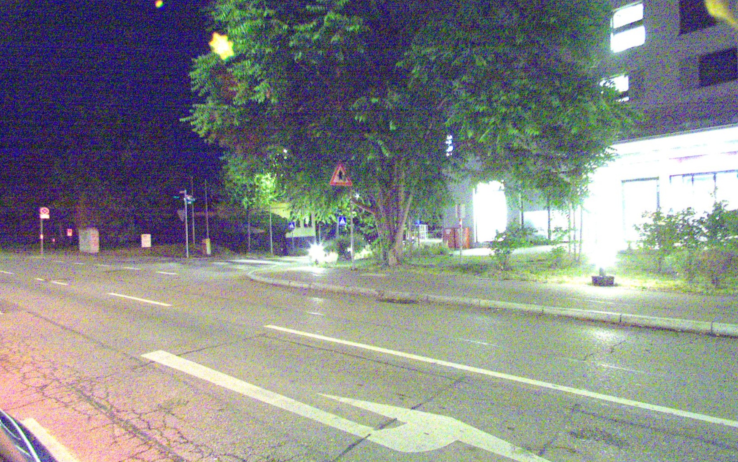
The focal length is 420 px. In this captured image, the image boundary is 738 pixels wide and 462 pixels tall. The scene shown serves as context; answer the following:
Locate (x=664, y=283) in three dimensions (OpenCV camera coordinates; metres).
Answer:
(6.00, 1.02, 8.68)

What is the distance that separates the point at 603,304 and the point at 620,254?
29.6 feet

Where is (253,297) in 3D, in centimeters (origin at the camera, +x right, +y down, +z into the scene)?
(-251, 140, 910)

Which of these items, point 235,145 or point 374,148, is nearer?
point 374,148

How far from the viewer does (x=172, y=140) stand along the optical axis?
32.0m

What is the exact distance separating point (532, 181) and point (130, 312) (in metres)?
9.53

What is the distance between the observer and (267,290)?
10406 mm

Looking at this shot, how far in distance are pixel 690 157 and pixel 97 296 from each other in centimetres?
2107

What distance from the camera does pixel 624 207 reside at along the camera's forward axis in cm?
1908

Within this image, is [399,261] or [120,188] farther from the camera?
[120,188]

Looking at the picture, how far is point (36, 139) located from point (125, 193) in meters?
16.6

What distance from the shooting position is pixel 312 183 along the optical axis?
12.8m

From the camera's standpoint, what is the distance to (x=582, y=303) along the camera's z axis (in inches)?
280

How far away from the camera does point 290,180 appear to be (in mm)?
15307

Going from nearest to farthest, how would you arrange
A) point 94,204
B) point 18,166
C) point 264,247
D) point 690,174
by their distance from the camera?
point 690,174 → point 94,204 → point 264,247 → point 18,166

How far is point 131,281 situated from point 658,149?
20.6 meters

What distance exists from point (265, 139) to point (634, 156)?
52.4 ft

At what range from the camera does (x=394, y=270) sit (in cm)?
1205

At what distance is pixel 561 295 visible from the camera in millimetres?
7688

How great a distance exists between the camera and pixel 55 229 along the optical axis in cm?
3925

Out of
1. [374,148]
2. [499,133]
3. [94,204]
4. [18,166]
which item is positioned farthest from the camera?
[18,166]

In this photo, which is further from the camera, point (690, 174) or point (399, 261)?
point (690, 174)

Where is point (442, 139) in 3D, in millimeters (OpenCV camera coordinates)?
(1799, -2185, 10368)
